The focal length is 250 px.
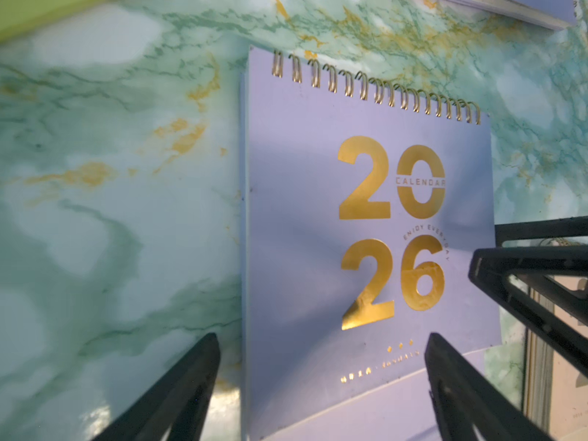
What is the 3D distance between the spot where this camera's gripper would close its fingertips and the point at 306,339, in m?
0.011

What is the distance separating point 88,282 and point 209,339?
0.045 meters

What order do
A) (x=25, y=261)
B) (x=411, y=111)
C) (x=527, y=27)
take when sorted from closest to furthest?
(x=25, y=261)
(x=411, y=111)
(x=527, y=27)

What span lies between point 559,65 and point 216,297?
34.1 cm

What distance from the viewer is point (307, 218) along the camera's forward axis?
107mm

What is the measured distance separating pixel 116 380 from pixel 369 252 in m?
0.108

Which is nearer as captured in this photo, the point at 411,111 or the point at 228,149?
the point at 228,149

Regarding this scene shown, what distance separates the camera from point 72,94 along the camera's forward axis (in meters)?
0.089

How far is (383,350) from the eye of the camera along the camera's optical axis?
12.2 cm

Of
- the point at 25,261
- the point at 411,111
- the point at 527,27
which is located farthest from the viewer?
the point at 527,27

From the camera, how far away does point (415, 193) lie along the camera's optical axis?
12.7 cm

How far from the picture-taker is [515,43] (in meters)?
0.176

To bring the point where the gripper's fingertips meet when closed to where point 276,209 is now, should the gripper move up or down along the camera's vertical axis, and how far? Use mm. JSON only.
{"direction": "up", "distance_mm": 50}

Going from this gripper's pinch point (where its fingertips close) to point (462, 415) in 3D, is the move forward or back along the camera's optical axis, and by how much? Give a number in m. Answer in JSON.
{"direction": "back", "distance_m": 0.021}

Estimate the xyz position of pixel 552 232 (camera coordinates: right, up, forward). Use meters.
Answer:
(0.155, -0.007, 0.134)

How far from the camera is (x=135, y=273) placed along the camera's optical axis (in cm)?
9.6

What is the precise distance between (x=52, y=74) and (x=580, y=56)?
16.28 inches

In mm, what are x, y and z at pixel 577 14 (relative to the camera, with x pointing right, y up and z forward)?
(294, 200, 216)

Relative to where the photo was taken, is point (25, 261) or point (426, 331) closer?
point (25, 261)

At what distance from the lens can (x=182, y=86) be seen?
0.099 metres

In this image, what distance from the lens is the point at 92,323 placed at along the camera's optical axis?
93 millimetres

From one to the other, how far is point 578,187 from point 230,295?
13.04 inches

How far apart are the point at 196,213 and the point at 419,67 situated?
149mm

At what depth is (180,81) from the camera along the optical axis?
0.324 feet

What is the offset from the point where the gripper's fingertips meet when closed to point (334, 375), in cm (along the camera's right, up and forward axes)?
(1.0, -2.0, 1.6)

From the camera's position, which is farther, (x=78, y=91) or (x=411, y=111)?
(x=411, y=111)

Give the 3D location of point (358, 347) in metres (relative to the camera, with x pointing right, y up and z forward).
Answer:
(0.031, -0.056, 0.117)
